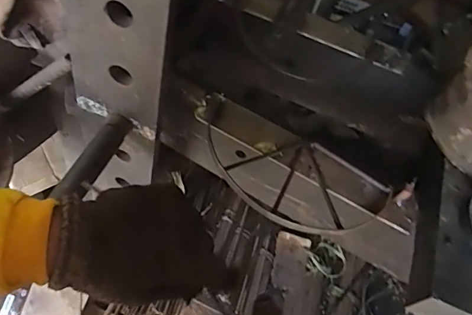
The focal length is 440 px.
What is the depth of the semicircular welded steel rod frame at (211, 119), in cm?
50.8
